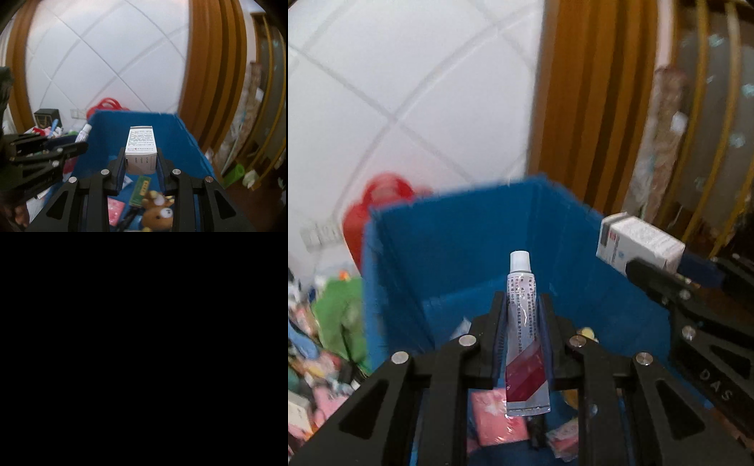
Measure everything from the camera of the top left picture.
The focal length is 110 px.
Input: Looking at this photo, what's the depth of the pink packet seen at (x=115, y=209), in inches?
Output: That's 12.4 in.
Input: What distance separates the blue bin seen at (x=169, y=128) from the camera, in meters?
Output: About 0.551 m from the camera.
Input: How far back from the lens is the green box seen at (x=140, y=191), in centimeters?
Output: Maybe 40.1 cm.
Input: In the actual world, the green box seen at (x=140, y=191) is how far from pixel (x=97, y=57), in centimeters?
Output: 79.6 cm or so.
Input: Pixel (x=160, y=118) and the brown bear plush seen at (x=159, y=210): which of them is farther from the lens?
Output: My answer is pixel (x=160, y=118).
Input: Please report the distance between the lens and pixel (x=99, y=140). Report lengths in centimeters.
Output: It's 48.9 cm away.
